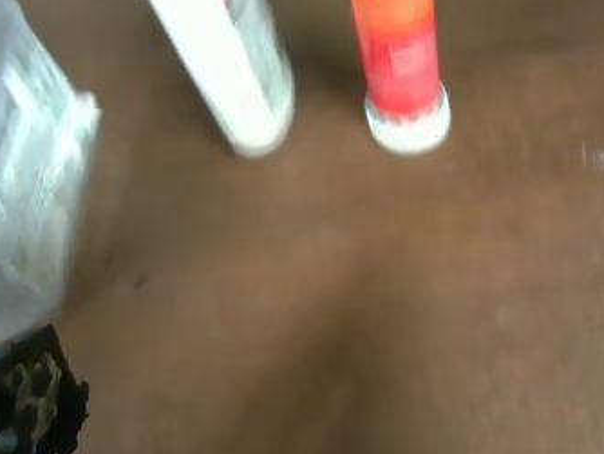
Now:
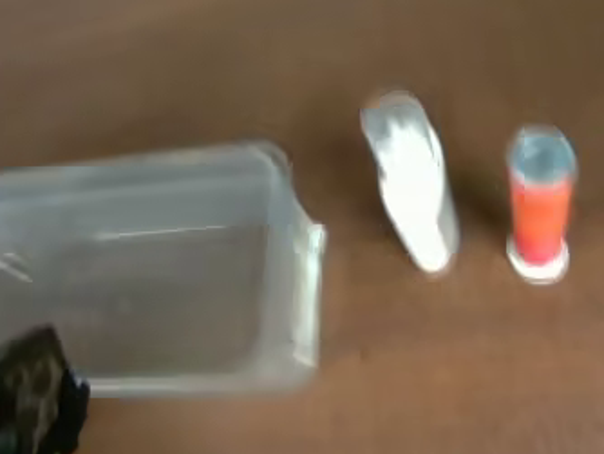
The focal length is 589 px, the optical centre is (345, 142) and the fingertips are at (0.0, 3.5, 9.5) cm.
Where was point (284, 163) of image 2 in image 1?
out of view
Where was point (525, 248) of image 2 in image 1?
[380, 77]
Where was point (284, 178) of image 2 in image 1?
out of view
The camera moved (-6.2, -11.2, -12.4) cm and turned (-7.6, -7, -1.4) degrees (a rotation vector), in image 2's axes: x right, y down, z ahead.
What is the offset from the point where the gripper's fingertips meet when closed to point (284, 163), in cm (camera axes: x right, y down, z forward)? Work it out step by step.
In image 1: out of view, so can't triangulate
Depth by eye ≈ 33.4 cm
Right of the camera = (x − centre x) × depth / focal length = (284 − 345) × 33.4 / 589 = -3.5 cm
Down from the camera = (y − centre y) × depth / focal length = (163 − 142) × 33.4 / 589 = 1.2 cm
Offset = (right, down, depth) − fingertips = (-3.5, 1.2, 33.4) − (0.0, 3.5, 9.5) = (-3.5, -2.3, 23.9) cm
If I closed now, would that point be between the fingertips? no
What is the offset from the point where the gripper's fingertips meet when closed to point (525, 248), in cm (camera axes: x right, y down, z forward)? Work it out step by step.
In image 1: (380, 77)
Lens distortion: small
Corrected for the turn = (380, 77) rotated by (7.6, 7, 1.4) degrees = (458, -4)
Disparity in y = -4 − 248 = -252 px
Pixels from centre = -4 − 142 = -146 px
Depth = (focal length × move down − pixels from centre × move ahead) / disparity = (589 × (-11.2) − (-146) × (-12.4)) / (-252) = (-6596.8 − 1810.4) / (-252) = -8407.2 / (-252) = 33.4 cm
Right of the camera = (x − centre x) × depth / focal length = (525 − 345) × 33.4 / 589 = 10.2 cm
Down from the camera = (y − centre y) × depth / focal length = (248 − 142) × 33.4 / 589 = 6.0 cm
Offset = (right, down, depth) − fingertips = (10.2, 6.0, 33.4) − (0.0, 3.5, 9.5) = (10.2, 2.5, 23.9) cm
If I closed now, would that point be between the fingertips? no
